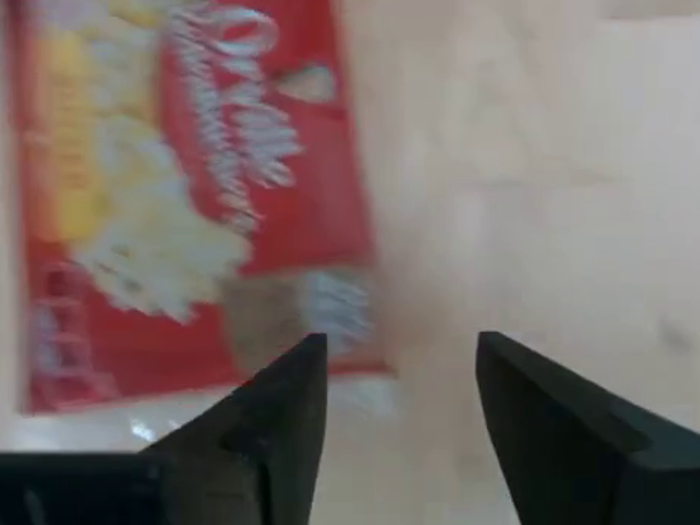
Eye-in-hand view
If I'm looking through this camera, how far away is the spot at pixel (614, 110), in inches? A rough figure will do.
Somewhere near 5 in.
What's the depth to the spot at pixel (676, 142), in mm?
It's about 131 mm away.
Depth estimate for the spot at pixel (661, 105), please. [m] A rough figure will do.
Its depth is about 0.13 m.
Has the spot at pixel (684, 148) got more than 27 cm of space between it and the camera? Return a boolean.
false
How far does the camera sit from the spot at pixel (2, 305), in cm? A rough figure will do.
Its depth is about 15 cm.
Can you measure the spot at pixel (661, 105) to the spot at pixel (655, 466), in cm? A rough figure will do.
Straight line: 12 cm.
